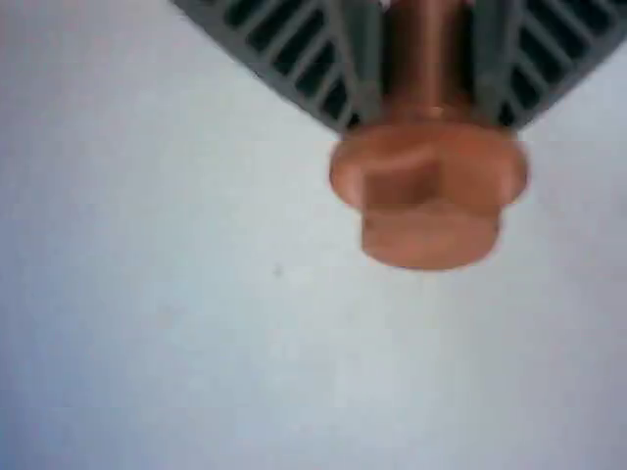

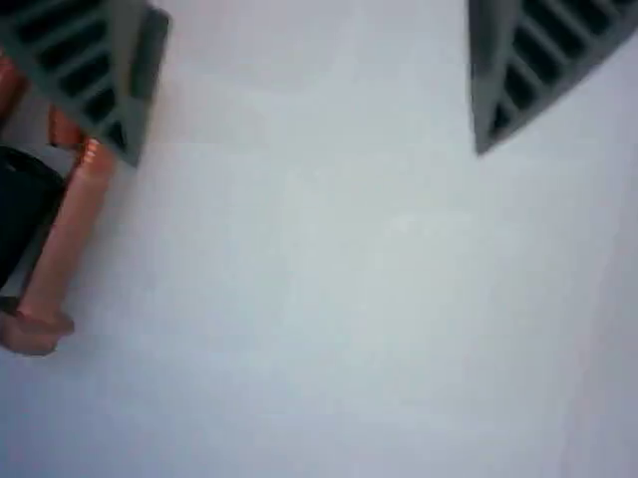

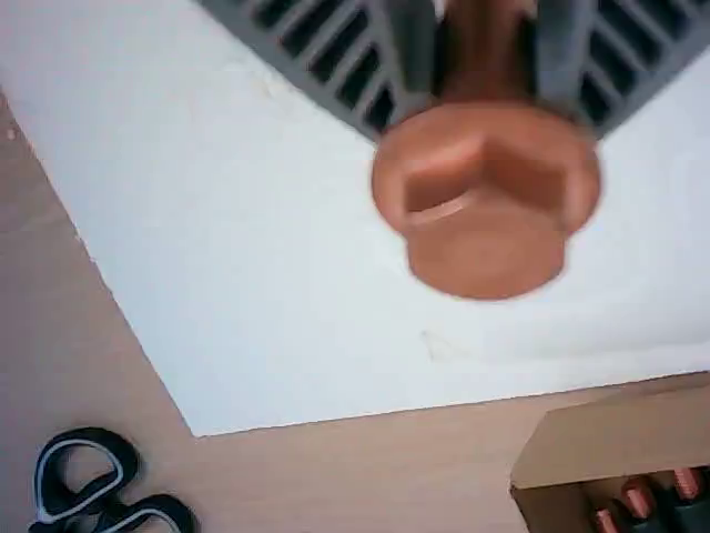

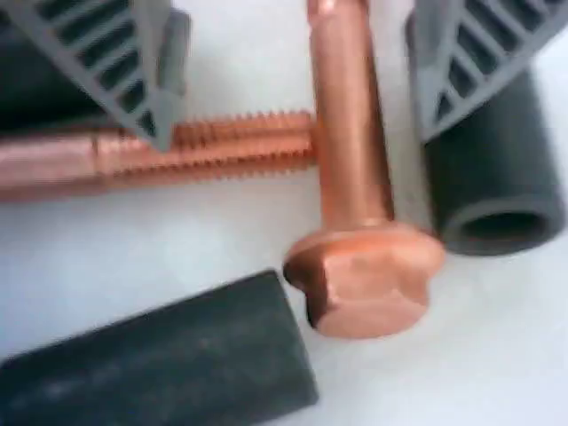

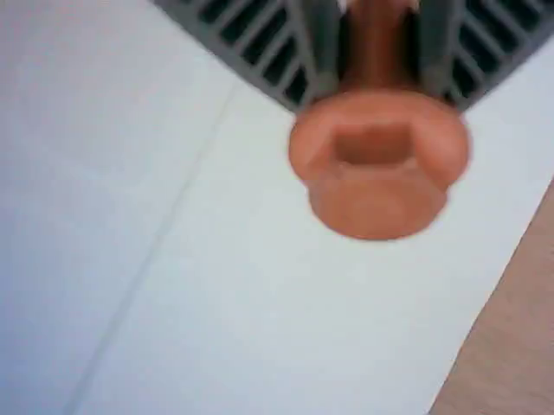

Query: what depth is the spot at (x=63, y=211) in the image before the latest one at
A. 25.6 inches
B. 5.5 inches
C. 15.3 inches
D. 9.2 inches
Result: B.
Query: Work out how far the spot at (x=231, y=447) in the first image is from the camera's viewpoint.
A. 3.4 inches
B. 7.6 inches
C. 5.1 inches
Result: B.
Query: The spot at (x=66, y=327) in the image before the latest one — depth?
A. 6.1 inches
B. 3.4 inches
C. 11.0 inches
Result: A.
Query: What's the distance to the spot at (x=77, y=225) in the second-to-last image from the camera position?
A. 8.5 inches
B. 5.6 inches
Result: B.
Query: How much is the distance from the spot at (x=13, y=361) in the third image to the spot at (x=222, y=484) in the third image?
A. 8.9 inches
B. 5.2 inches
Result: B.
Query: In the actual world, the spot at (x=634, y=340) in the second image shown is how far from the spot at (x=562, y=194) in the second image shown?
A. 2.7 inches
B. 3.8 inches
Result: A.
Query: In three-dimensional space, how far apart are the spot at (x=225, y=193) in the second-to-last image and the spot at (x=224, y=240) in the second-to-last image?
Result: 0.7 inches
